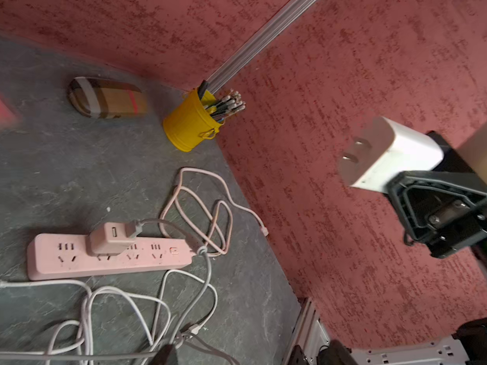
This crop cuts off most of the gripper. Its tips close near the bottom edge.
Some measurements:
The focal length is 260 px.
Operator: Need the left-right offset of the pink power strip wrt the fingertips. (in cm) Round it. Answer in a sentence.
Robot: Taken left-right from the claw, the pink power strip is located 22 cm left.
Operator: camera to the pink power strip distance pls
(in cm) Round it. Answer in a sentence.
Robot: From the viewpoint of this photo, the pink power strip is 30 cm away.
